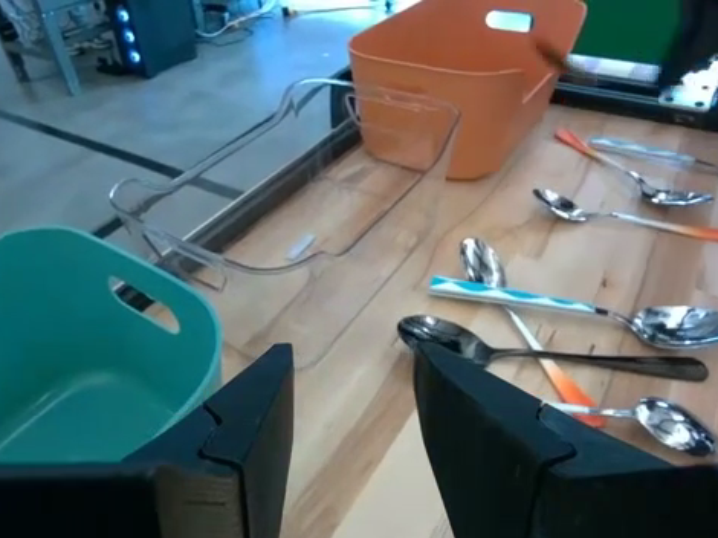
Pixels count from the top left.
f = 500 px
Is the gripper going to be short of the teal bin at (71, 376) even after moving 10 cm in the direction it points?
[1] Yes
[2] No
1
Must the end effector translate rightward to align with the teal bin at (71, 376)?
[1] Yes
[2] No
2
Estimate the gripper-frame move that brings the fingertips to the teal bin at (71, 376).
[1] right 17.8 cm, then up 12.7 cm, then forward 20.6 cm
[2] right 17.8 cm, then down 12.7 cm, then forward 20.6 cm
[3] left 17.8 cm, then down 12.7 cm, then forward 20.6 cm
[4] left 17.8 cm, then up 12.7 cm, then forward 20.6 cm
3
